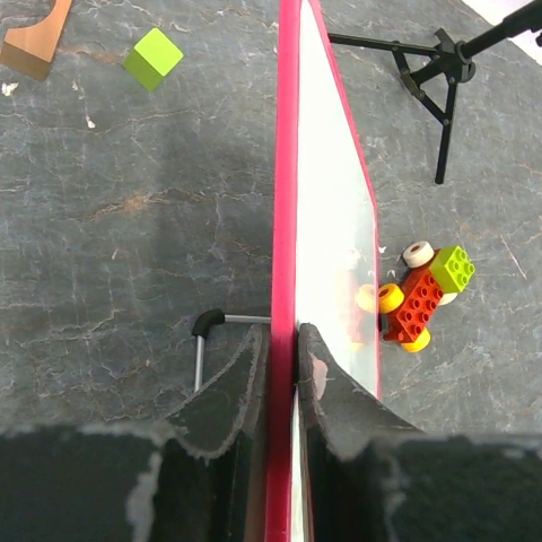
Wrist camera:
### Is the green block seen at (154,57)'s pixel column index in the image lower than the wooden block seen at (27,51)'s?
no

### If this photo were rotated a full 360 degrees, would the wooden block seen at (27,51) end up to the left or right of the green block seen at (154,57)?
left

